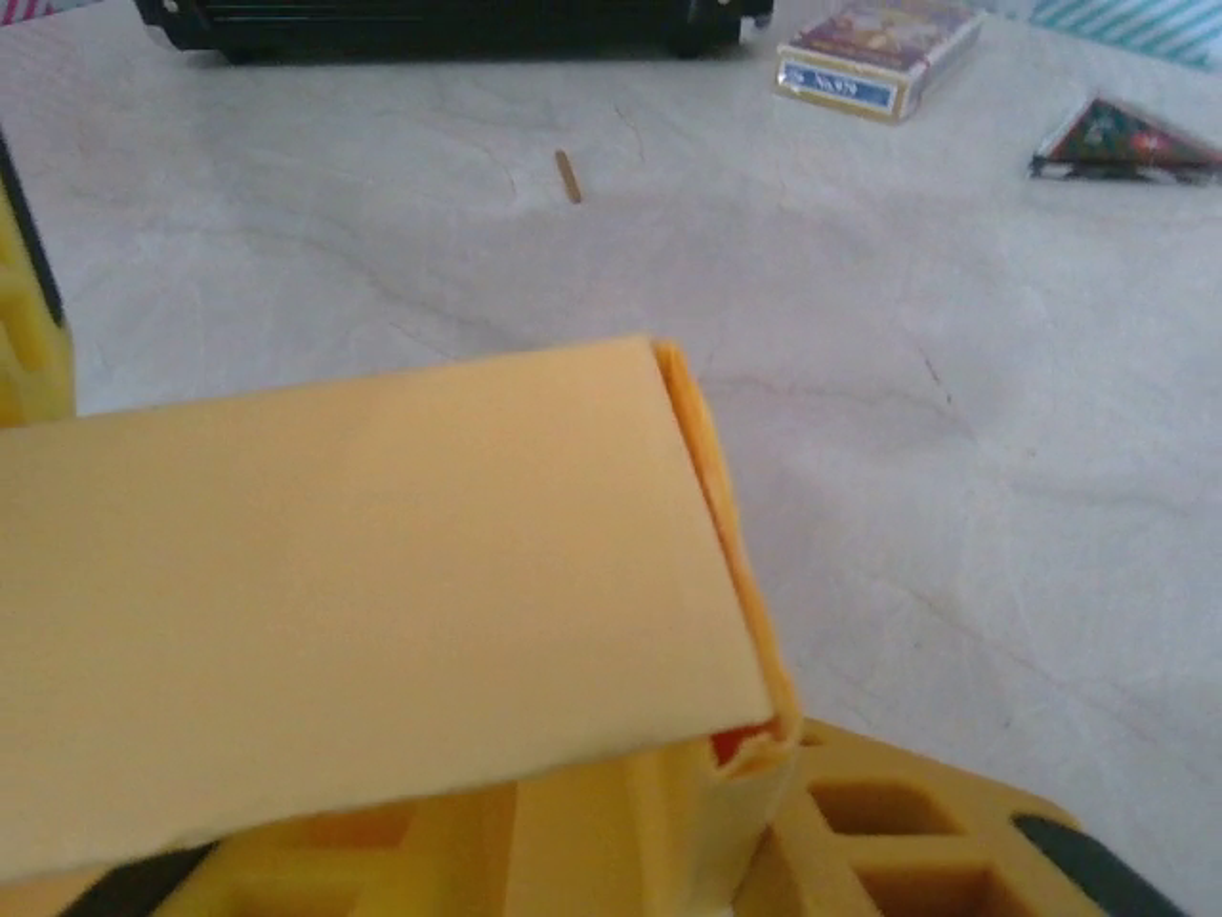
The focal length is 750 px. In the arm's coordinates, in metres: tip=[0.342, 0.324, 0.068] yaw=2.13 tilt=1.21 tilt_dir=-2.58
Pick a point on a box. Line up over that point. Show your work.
Box: at (867, 62)
Spot straight below the gripper: (614, 744)
Offset right in the image ≈ 0.109 m
Offset up in the image ≈ 0.291 m
Image right, in the arm's axes = (cos(yaw), sin(yaw)) = (cos(2.13), sin(2.13)) = (-0.531, 0.848)
Image up, in the arm's axes = (-sin(yaw), cos(yaw)) = (-0.848, -0.531)
Move = offset right * image right + offset up * image up = 0.109 * (-0.531, 0.848) + 0.291 * (-0.848, -0.531) = (-0.305, -0.062) m
Goal = tip + move = (0.342, 0.324) + (-0.305, -0.062) = (0.037, 0.262) m
Distance to move = sqrt((-0.305)^2 + (-0.062)^2) = 0.311 m
Already lined up (within 0.02 m)? 0.311 >= 0.02, so no
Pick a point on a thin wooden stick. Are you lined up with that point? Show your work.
Thin wooden stick: at (562, 157)
Spot straight below the gripper: (614, 744)
Offset right in the image ≈ -0.017 m
Offset up in the image ≈ 0.255 m
Image right, in the arm's axes = (cos(yaw), sin(yaw)) = (cos(2.13), sin(2.13)) = (-0.531, 0.848)
Image up, in the arm's axes = (-sin(yaw), cos(yaw)) = (-0.848, -0.531)
Move = offset right * image right + offset up * image up = -0.017 * (-0.531, 0.848) + 0.255 * (-0.848, -0.531) = (-0.207, -0.150) m
Goal = tip + move = (0.342, 0.324) + (-0.207, -0.150) = (0.135, 0.174) m
Distance to move = sqrt((-0.207)^2 + (-0.150)^2) = 0.256 m
Lined up (within 0.02 m)? 0.256 >= 0.02, so no
